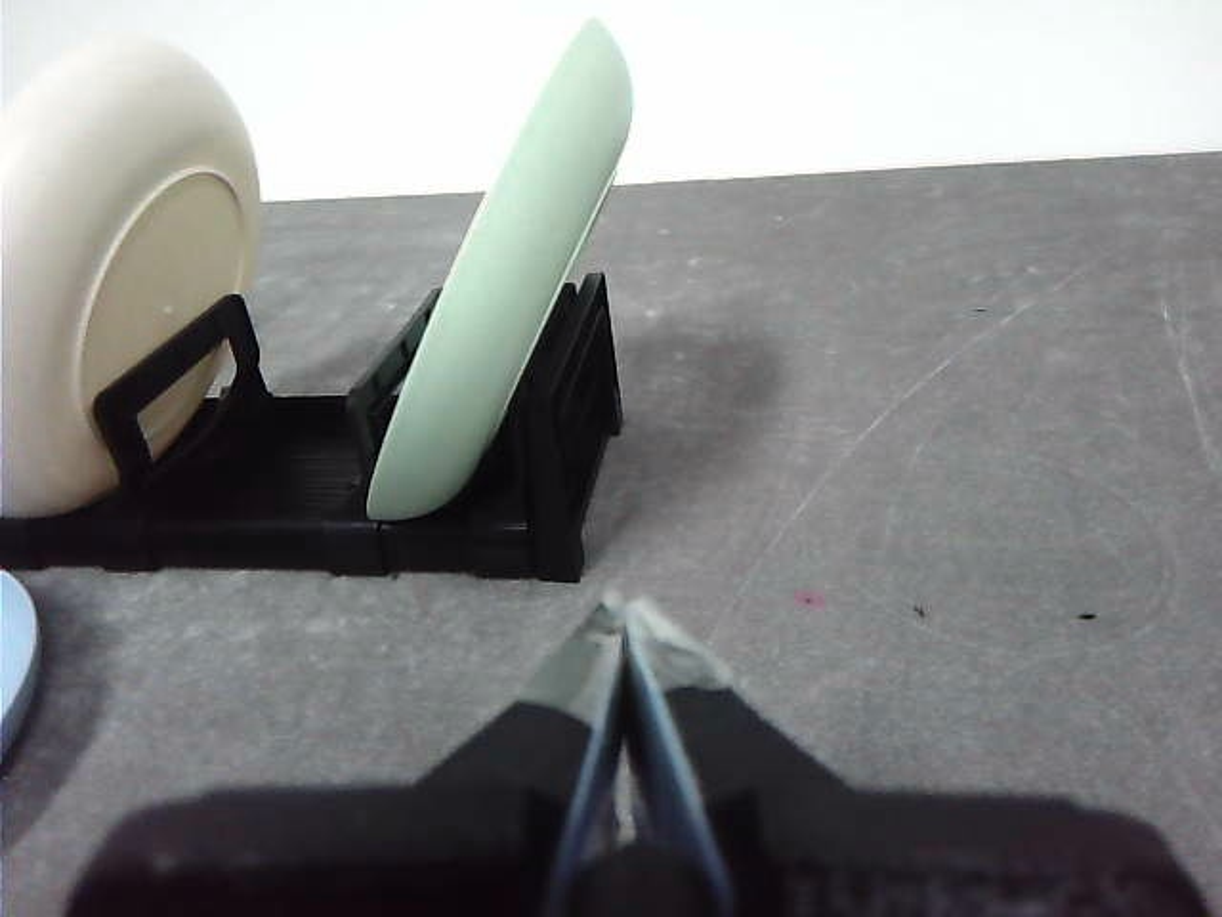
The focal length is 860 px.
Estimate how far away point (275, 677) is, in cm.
29.8
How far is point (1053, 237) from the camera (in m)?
0.547
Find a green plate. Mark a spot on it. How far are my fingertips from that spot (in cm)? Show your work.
Where the fingertips would meet: at (625, 621), depth ≈ 13.4 cm
Green plate: at (508, 268), depth ≈ 24.2 cm
Forward = object depth - fingertip depth = 24.2 - 13.4 = 10.8 cm
Right of the fingertips ≈ -3.3 cm
Down from the fingertips ≈ -7.9 cm
Total distance = √(forward² + right² + down²) = √(10.8² + (-3.3)² + (-7.9)²) = 13.8 cm
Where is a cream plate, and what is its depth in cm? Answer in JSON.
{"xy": [117, 289], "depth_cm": 30.8}
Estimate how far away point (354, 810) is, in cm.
5.6
